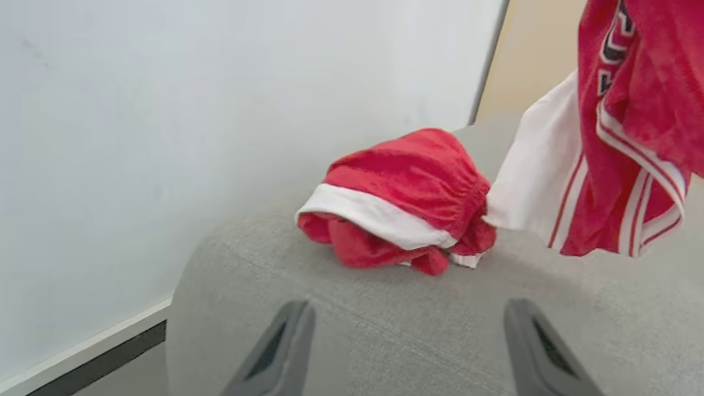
* **the point at (548, 111) behind the point at (650, 103) (depth) (millimetres):** 118
* **the point at (158, 292) depth (millimetres):** 721
* **line length the point at (516, 261) to the point at (647, 147) (millimetres):** 202
* **Euclidean distance the point at (538, 229) to the point at (548, 111) (millimetres):** 89
* **depth to the point at (538, 229) (millimetres):** 359
* **the point at (158, 292) → the point at (207, 55) length (millimetres):** 343
